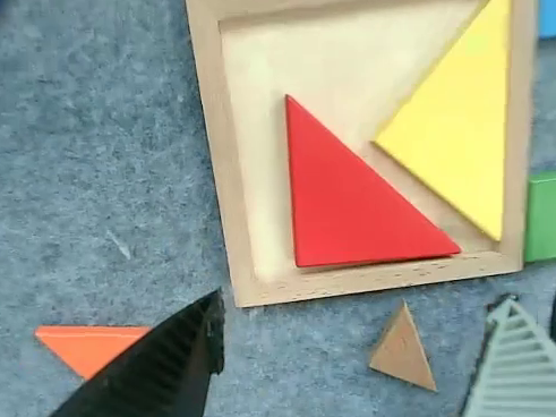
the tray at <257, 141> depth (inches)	8
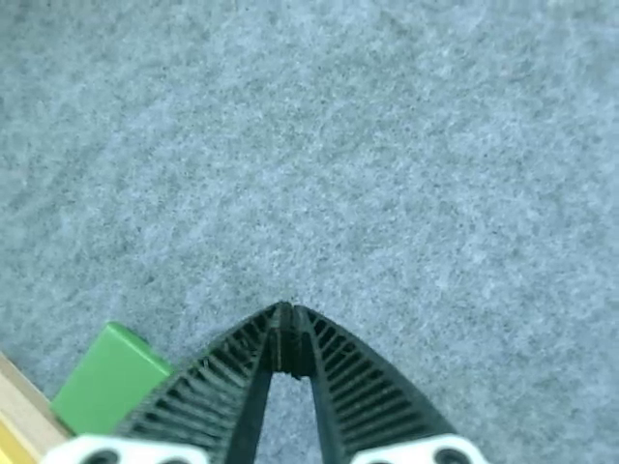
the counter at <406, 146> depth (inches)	6
